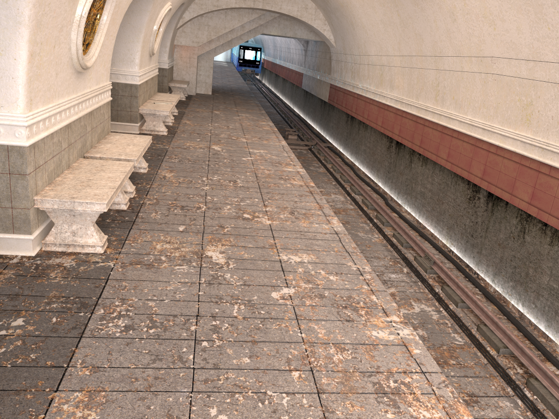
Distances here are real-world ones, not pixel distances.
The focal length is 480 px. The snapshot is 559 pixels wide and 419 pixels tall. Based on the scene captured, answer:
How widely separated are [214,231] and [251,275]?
1.06m

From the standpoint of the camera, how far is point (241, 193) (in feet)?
22.0

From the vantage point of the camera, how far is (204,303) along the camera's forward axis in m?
3.79

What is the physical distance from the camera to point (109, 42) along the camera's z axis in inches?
254

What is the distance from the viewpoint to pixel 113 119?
383 inches

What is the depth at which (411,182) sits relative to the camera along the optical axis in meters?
10.1

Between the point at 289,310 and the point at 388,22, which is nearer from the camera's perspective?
the point at 289,310

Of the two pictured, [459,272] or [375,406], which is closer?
[375,406]

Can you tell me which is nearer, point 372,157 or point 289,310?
point 289,310

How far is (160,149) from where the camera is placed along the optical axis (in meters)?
8.73

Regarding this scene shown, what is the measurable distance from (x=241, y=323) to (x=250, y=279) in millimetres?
728

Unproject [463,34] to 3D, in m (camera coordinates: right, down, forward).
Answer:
(2.88, -2.74, 7.58)

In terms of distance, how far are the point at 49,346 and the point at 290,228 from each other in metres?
3.04

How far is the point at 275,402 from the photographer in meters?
2.82

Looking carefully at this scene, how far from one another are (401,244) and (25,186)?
604 centimetres

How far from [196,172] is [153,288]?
3761 mm

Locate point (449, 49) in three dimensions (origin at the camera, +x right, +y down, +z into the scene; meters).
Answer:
(2.88, -2.72, 8.22)

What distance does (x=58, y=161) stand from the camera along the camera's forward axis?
479 cm

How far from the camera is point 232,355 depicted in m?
3.19

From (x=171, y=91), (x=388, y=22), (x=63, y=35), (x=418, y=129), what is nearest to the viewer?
(x=63, y=35)

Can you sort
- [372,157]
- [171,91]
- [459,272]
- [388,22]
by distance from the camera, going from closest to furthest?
1. [459,272]
2. [388,22]
3. [372,157]
4. [171,91]

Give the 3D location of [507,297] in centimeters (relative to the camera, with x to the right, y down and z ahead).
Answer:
(317, 122, 672)

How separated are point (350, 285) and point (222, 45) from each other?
15467mm
